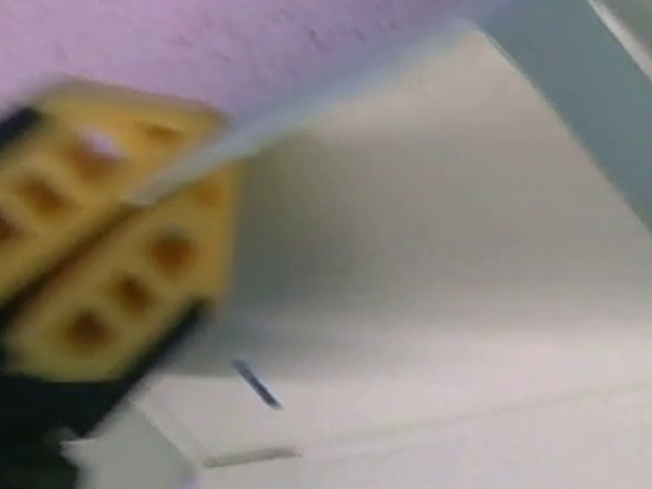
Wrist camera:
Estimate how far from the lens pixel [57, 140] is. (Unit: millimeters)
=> 169 millimeters
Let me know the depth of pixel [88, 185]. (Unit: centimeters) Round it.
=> 17 centimeters
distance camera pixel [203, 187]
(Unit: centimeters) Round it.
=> 18 centimeters
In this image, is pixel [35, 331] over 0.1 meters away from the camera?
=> yep
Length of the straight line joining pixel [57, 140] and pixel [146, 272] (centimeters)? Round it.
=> 3 centimeters
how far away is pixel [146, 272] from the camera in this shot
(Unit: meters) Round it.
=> 0.18 meters
